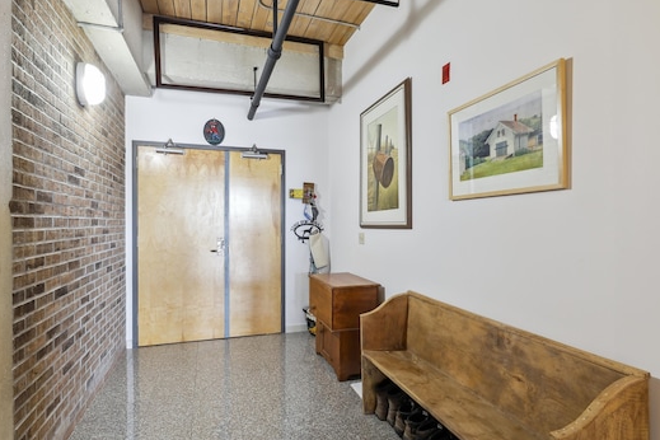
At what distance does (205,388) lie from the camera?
2614mm

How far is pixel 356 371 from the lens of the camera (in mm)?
2833

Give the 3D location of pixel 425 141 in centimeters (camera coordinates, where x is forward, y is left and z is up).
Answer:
(235, -66, 55)

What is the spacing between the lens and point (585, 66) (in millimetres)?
1341

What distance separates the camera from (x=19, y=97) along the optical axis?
1.53 m

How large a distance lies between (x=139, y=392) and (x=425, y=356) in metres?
2.21

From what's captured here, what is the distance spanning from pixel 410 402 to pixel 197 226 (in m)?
2.76

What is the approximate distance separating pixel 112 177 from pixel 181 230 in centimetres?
87

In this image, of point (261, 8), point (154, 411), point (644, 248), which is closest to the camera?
point (644, 248)

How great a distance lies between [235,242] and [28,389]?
2.33 meters

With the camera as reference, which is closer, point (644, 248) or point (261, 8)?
point (644, 248)

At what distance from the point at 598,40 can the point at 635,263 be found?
0.85 metres

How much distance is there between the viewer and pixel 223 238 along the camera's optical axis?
12.3 feet

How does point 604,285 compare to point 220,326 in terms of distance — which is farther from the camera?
point 220,326

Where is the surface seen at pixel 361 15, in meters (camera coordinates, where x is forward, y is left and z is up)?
(3.30, -0.31, 2.01)

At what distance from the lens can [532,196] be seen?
1555 mm

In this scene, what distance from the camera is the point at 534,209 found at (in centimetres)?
154

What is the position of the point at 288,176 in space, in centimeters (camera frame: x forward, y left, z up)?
(399, 52, 53)

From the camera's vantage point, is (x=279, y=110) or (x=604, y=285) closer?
(x=604, y=285)

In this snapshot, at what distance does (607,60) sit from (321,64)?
3.06m

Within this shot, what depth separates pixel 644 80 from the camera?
1.17 metres

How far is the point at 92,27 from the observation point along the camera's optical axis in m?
2.31

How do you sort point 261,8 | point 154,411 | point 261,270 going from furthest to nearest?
point 261,270 → point 261,8 → point 154,411
